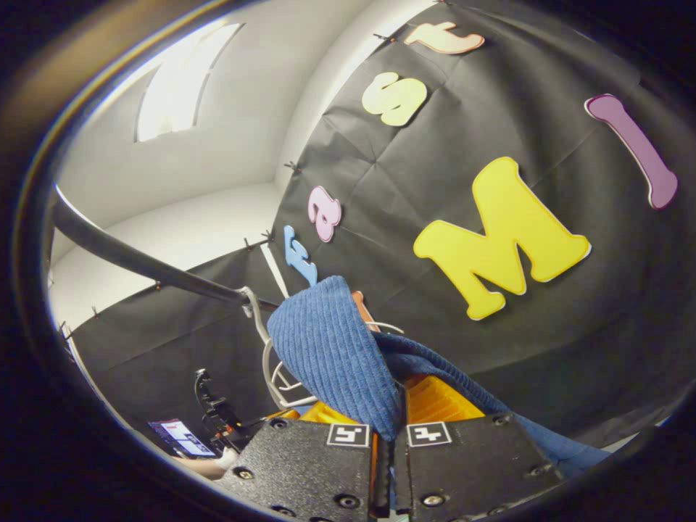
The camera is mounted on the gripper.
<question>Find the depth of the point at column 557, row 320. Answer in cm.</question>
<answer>Around 33.2 centimeters.</answer>
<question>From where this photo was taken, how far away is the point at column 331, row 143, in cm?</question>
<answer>Maybe 83.7 centimeters.</answer>
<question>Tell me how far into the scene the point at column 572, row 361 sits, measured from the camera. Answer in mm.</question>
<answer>Around 299 millimeters.</answer>
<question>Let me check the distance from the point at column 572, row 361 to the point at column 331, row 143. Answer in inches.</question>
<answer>~45.0 inches</answer>
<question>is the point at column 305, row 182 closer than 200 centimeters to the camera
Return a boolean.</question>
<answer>True</answer>
